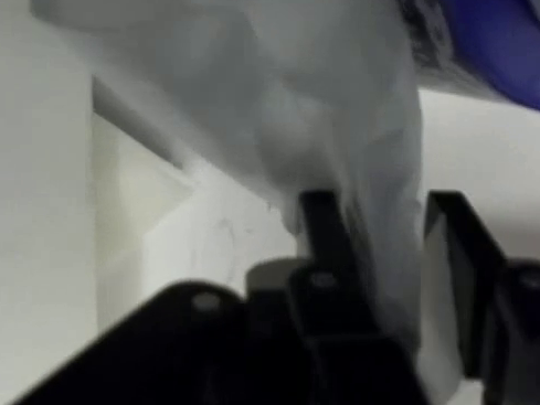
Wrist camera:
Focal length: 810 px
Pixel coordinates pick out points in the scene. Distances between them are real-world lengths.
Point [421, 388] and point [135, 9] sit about 0.098 metres from each other.
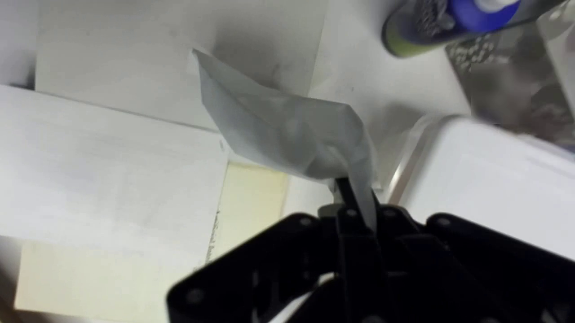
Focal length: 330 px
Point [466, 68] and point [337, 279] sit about 0.319 metres from each other.
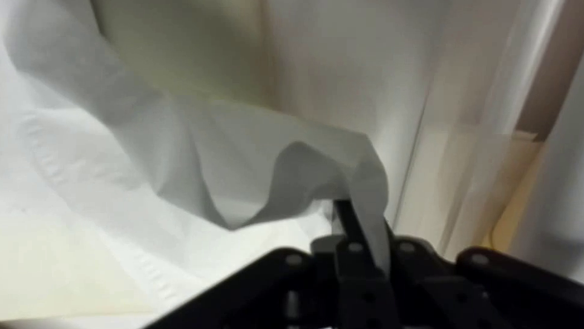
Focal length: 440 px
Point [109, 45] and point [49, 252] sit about 0.115 metres from each other.
